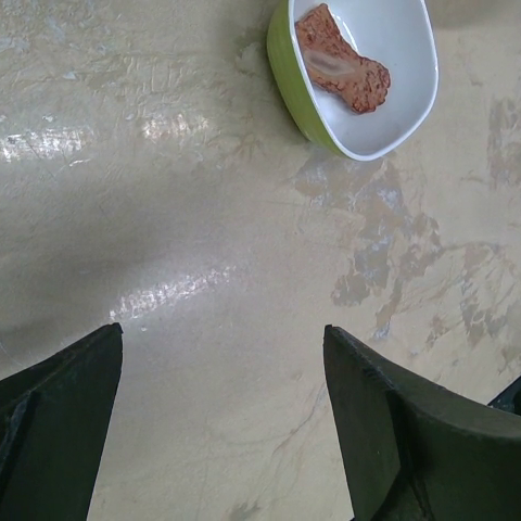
Q1. Is the white bowl at (388, 32) offset to the left relative to the end effector?
(A) No
(B) Yes
A1. A

Q2. Given a maximum fingertip travel of 0.4 metres, is the food at (347, 75) within reach of the gripper?
(A) Yes
(B) No
A2. A

